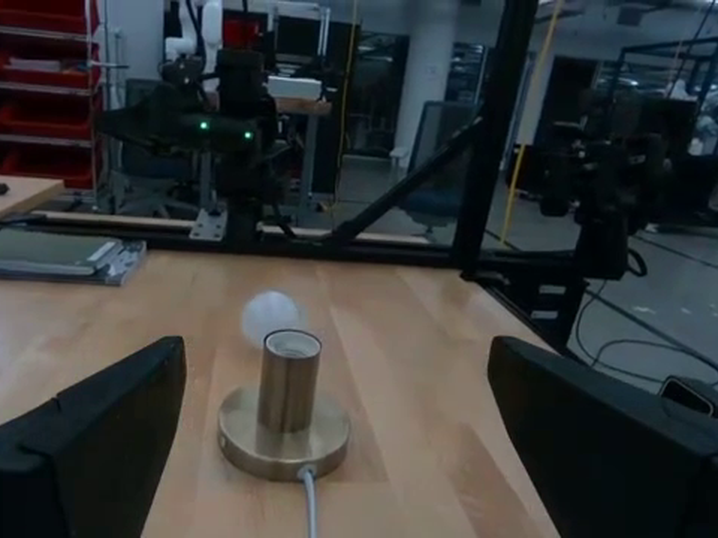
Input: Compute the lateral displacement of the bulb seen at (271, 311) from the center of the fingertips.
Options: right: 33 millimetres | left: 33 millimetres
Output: left: 33 millimetres
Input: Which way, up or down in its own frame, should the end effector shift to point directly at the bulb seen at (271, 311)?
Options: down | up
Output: down
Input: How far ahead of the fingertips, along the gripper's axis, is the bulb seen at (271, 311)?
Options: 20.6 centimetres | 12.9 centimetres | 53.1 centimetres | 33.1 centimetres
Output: 33.1 centimetres
